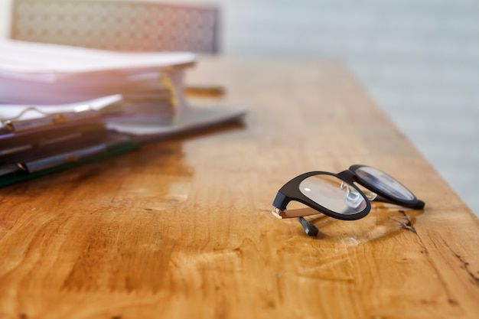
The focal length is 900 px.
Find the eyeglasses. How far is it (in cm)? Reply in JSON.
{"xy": [340, 194], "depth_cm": 73.3}
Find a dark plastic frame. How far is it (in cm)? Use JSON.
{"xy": [347, 178], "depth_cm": 74.7}
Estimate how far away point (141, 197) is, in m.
0.772
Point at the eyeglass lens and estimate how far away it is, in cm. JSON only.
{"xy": [333, 193], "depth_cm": 72.9}
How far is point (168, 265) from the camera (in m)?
0.640
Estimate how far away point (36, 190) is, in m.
0.773
